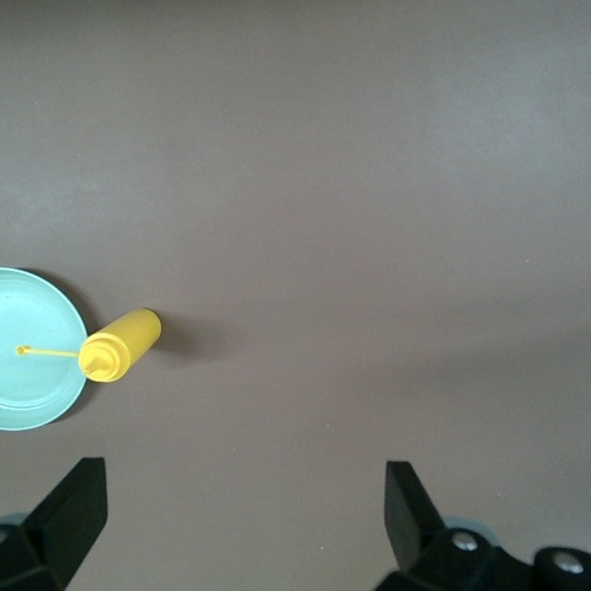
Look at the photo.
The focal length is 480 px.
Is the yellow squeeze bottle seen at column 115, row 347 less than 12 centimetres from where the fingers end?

no

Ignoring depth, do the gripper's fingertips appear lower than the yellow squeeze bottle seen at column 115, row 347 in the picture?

yes

